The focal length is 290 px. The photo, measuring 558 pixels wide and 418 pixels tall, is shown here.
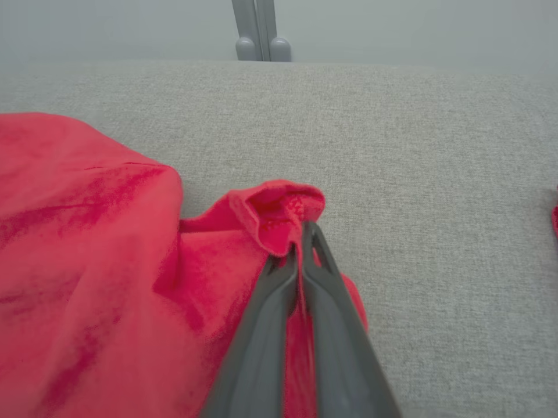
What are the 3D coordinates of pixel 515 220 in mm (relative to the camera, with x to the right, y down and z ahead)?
(152, 7, 177)

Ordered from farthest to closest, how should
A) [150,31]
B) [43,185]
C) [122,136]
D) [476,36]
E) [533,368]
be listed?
1. [150,31]
2. [476,36]
3. [122,136]
4. [43,185]
5. [533,368]

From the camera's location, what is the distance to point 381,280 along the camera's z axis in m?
0.16

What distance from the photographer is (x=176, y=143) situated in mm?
228

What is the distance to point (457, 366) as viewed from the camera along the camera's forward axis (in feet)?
0.46

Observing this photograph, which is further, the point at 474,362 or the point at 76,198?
the point at 76,198

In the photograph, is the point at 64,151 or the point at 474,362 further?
the point at 64,151

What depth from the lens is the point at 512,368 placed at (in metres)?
0.14

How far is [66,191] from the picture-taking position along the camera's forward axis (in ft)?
0.54

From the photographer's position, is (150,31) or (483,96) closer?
(483,96)

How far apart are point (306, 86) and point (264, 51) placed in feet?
1.21

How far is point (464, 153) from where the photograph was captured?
20.9 cm

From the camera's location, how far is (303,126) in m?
0.23

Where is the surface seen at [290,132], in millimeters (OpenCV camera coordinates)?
(9, -61, 228)

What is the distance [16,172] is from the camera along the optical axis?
0.608 feet

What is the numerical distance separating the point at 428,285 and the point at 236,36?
569 millimetres

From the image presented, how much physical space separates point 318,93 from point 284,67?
6.3 centimetres

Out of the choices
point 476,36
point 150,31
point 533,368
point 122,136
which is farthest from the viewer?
point 150,31

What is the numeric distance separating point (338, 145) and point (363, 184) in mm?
41

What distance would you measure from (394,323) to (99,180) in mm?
183

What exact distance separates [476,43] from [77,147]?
617mm

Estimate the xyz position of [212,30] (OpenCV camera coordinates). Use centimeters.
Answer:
(-12.8, -34.4, 54.9)

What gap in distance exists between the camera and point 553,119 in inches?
8.92
